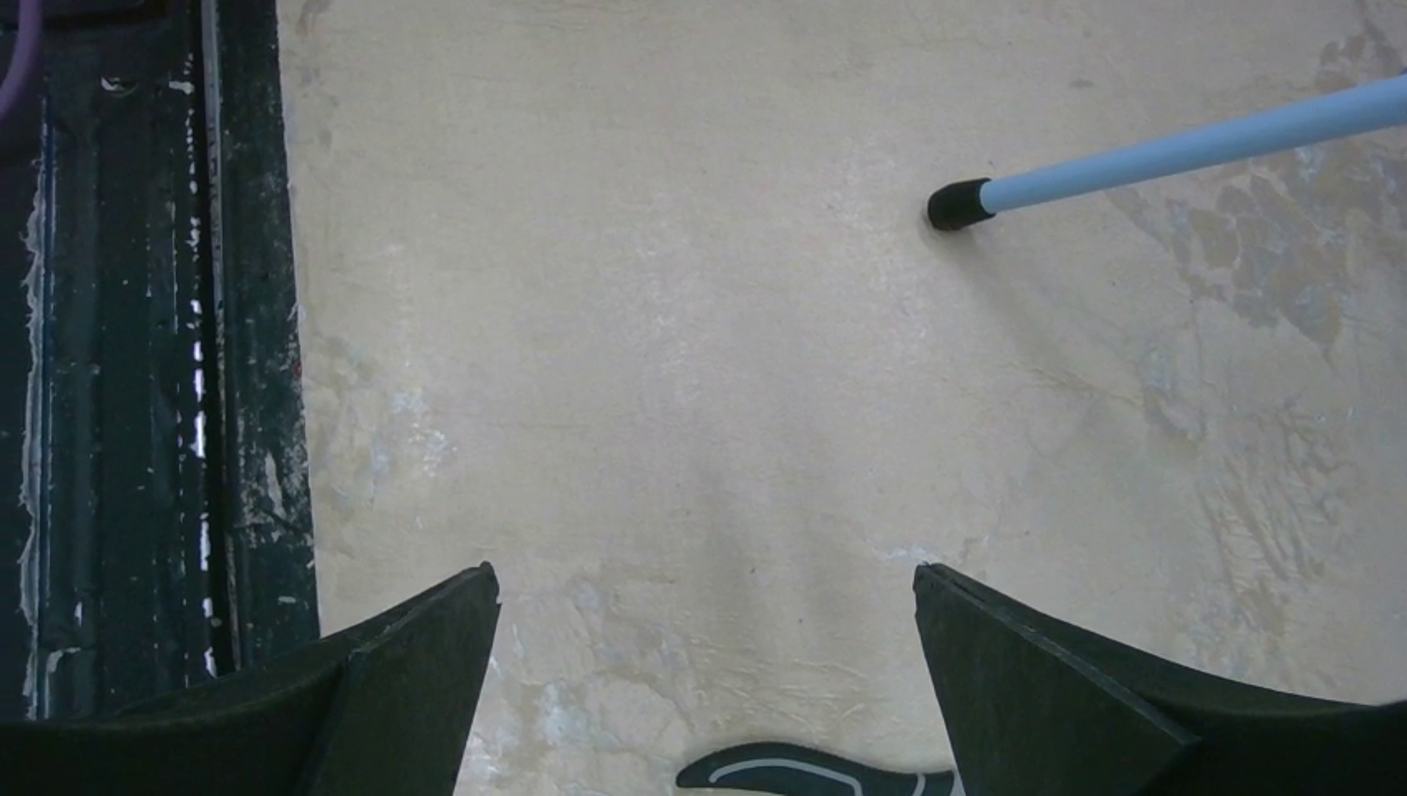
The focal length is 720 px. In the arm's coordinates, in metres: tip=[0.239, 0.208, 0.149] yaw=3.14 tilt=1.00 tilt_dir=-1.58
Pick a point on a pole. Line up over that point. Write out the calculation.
Pole: at (1361, 108)
Where the gripper would land: (702, 591)
Error right in the picture ≈ 0.183 m
Error up in the picture ≈ 0.127 m
Picture right, in the arm's axes = (cos(yaw), sin(yaw)) = (cos(3.14), sin(3.14)) = (-1.000, 0.002)
Picture up, in the arm's axes = (-sin(yaw), cos(yaw)) = (-0.002, -1.000)
Move = error right × picture right + error up × picture up = 0.183 × (-1.000, 0.002) + 0.127 × (-0.002, -1.000) = (-0.183, -0.127) m
Target = tip + move = (0.239, 0.208) + (-0.183, -0.127) = (0.056, 0.081) m
Distance to move = √((-0.183)² + (-0.127)²) = 0.223 m
Lined up already (within 0.02 m)? 0.223 ≥ 0.02, so no
